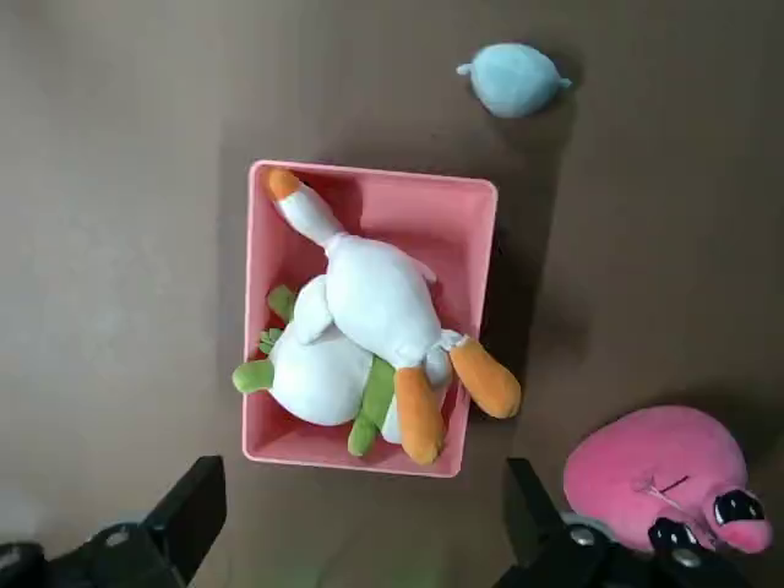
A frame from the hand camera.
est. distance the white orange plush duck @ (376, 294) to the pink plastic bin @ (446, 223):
15 cm
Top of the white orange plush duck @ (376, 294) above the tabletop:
18 cm
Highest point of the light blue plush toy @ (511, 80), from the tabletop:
6 cm
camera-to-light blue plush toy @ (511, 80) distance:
48 cm
